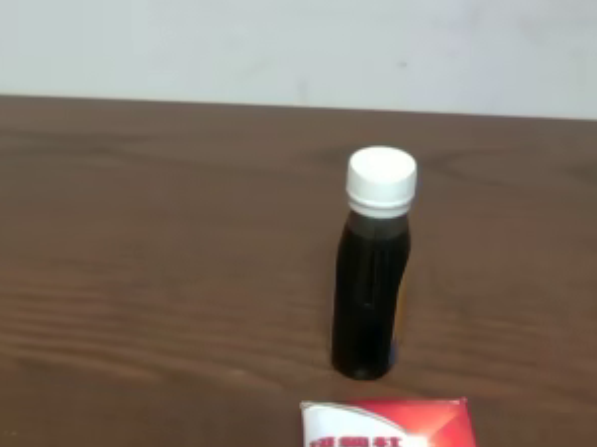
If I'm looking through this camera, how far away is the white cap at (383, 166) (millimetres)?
281 millimeters.
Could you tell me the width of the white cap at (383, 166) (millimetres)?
29 millimeters.
